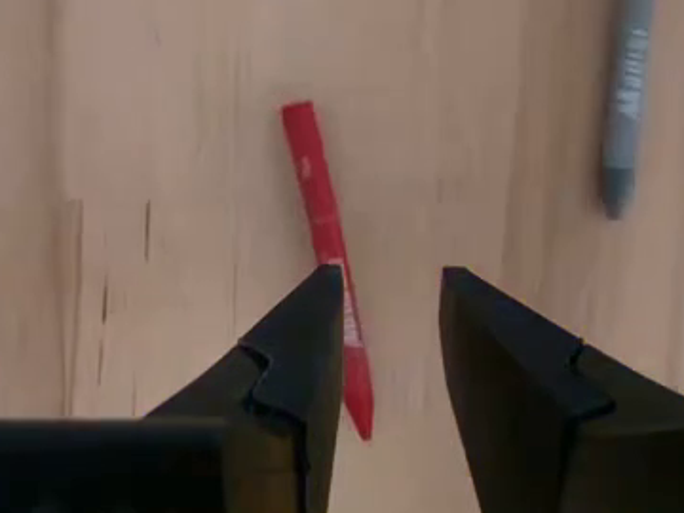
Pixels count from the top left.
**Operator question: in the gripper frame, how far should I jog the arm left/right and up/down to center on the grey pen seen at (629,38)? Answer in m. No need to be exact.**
The sideways and vertical offset from the gripper's axis to the grey pen seen at (629,38) is 0.06 metres right and 0.04 metres up.

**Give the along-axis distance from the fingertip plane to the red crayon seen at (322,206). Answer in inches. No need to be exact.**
The red crayon seen at (322,206) is 2 inches ahead.

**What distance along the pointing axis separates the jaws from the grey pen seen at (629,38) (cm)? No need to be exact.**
Roughly 7 centimetres ahead of the tips.

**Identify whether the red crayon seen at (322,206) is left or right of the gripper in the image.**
Left, as far as I can tell.

